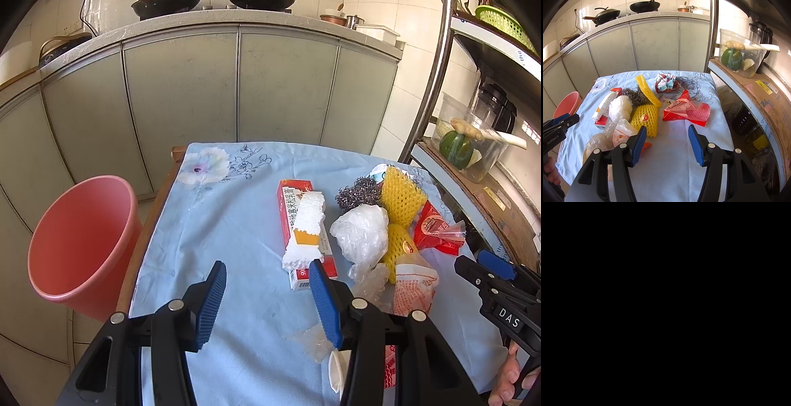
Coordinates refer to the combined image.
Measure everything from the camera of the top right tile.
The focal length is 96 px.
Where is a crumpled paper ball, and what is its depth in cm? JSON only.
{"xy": [667, 83], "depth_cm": 25.5}
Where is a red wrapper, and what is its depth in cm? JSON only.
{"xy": [687, 111], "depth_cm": 18.9}
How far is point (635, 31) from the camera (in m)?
0.56
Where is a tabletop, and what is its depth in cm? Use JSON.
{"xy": [675, 155], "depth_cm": 16.1}
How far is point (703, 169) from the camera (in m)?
0.14
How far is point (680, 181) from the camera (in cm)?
12.4
